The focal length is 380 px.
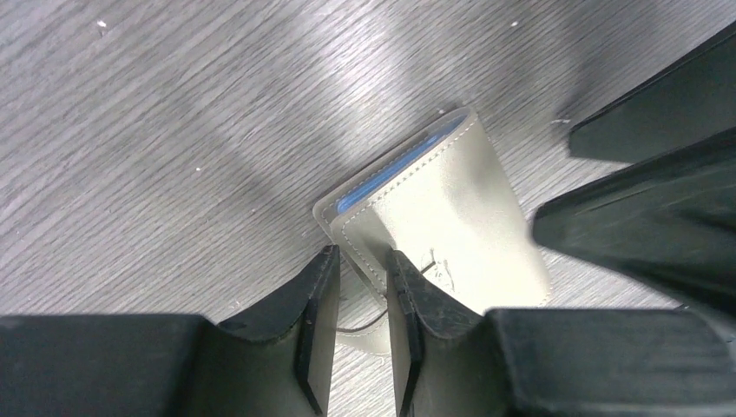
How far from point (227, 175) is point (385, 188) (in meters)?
0.061

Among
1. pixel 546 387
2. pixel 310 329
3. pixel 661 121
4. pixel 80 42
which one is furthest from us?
pixel 661 121

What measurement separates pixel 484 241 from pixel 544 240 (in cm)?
4.0

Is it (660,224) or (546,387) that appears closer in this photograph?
(546,387)

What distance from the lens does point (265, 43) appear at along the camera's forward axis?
131 millimetres

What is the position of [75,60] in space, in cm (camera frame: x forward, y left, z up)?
(11.9, 9.4, 4.8)

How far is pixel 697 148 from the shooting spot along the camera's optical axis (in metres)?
0.088

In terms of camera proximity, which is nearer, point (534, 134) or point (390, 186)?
point (390, 186)

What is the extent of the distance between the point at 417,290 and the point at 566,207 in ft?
0.174

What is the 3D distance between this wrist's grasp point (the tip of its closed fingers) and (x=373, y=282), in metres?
0.013

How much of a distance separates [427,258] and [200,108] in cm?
10.3

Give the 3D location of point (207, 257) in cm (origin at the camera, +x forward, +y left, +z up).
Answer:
(15.4, 6.6, -2.0)

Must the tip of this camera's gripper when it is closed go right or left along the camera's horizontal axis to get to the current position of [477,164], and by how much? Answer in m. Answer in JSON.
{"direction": "right", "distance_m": 0.047}

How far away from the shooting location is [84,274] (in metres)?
0.144

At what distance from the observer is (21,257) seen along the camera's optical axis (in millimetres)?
136

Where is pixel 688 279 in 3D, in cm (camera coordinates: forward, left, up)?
(10.3, -8.9, -1.9)

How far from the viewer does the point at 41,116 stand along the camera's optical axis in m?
0.122

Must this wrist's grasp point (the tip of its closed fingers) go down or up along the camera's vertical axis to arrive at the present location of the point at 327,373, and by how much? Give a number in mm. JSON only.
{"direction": "down", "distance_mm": 34}

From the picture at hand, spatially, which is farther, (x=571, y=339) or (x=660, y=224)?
(x=660, y=224)

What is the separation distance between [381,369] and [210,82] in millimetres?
163

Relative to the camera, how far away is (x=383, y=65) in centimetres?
14.4

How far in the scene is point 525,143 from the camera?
0.569 feet

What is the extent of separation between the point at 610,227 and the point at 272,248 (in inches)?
4.84

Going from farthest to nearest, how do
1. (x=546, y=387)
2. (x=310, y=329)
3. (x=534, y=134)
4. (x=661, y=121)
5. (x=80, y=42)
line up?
1. (x=534, y=134)
2. (x=661, y=121)
3. (x=80, y=42)
4. (x=310, y=329)
5. (x=546, y=387)

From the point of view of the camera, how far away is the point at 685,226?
0.313ft

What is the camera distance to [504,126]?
16.7 centimetres

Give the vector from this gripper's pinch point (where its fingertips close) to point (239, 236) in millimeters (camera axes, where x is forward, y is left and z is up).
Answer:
(5, 50, 7)
